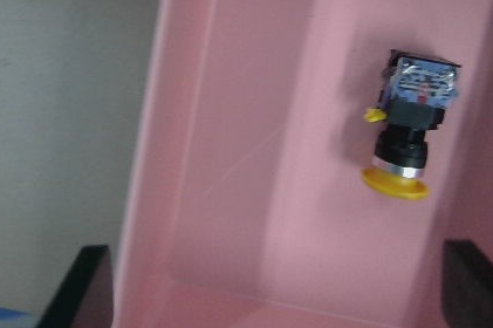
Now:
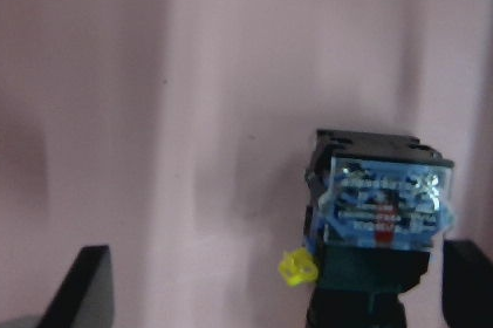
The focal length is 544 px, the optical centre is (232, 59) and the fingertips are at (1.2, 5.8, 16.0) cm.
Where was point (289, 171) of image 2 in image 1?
[373, 71]
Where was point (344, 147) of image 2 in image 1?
[407, 54]
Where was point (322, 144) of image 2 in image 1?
[394, 54]
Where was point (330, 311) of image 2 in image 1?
[390, 137]
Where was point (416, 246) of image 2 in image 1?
[438, 106]
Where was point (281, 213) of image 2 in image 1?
[365, 93]
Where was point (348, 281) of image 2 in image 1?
[401, 119]
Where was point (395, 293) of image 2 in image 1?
[424, 130]
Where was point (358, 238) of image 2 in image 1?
[409, 98]
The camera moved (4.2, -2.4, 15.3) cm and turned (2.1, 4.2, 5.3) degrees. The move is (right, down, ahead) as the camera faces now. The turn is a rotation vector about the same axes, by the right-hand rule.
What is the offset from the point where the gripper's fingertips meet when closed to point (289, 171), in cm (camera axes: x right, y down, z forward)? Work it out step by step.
In image 1: (373, 71)
Lens distortion: small
Without the rotation = (373, 71) rotated by (-2.1, -4.2, -5.3) degrees = (333, 80)
Parallax in y = 80 - 171 = -91 px
Pixels from centre = 80 - 59 = 21 px
Depth = (focal length × move down - pixels from centre × move ahead) / parallax = (544 × (-2.4) - 21 × 15.3) / (-91) = (-1305.6 - 321.3) / (-91) = -1626.9 / (-91) = 17.9 cm
Right of the camera = (x - centre x) × depth / focal length = (289 - 232) × 17.9 / 544 = 1.9 cm
Down from the camera = (y - centre y) × depth / focal length = (171 - 59) × 17.9 / 544 = 3.7 cm
Offset = (right, down, depth) - fingertips = (1.9, 3.7, 17.9) - (1.2, 5.8, 16.0) = (0.7, -2.1, 1.9) cm
Between the fingers? no
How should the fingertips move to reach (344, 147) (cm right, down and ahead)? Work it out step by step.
In image 1: (407, 54)
Lens distortion: small
Without the rotation = (407, 54) rotated by (-2.1, -4.2, -5.3) degrees = (364, 60)
Parallax in y = 60 - 147 = -87 px
Pixels from centre = 60 - 59 = 1 px
Depth = (focal length × move down - pixels from centre × move ahead) / parallax = (544 × (-2.4) - 1 × 15.3) / (-87) = (-1305.6 - 15.3) / (-87) = -1320.9 / (-87) = 15.2 cm
Right of the camera = (x - centre x) × depth / focal length = (344 - 232) × 15.2 / 544 = 3.1 cm
Down from the camera = (y - centre y) × depth / focal length = (147 - 59) × 15.2 / 544 = 2.5 cm
Offset = (right, down, depth) - fingertips = (3.1, 2.5, 15.2) - (1.2, 5.8, 16.0) = (1.9, -3.3, -0.8) cm
Between the fingers? no
